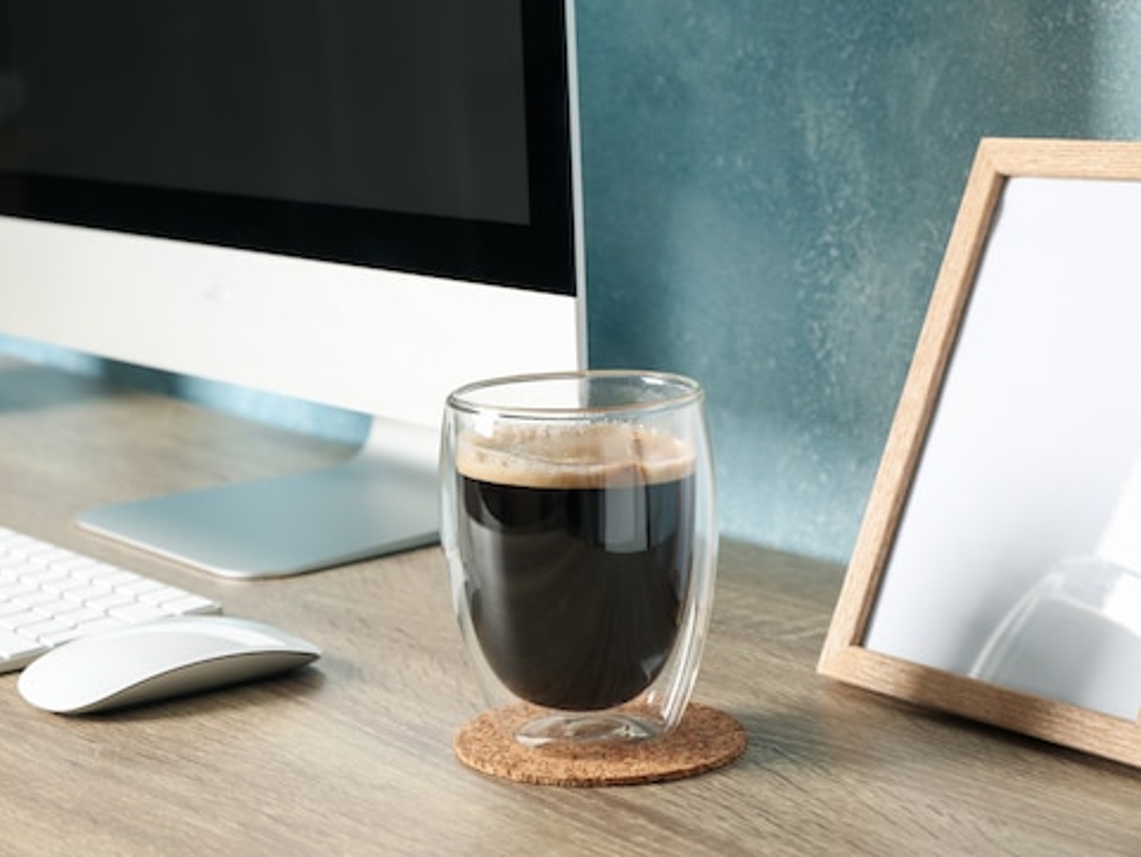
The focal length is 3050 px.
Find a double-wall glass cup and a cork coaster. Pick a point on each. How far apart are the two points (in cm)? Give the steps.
Double-wall glass cup: pixel (579, 549), depth ≈ 102.0 cm
Cork coaster: pixel (601, 758), depth ≈ 102.7 cm
Offset across the image ≈ 7.1 cm
Depth offset = 102.7 - 102.0 = 0.7 cm
Distance = √(offset across the image² + depth offset²) = √(7.1² + 0.7²) = 7.1 cm
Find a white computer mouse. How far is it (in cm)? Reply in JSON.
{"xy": [160, 663], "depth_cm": 110.0}
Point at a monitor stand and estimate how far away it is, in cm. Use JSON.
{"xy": [292, 513], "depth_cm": 136.7}
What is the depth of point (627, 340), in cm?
137.4
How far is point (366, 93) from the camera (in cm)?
126.6
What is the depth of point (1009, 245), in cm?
108.3
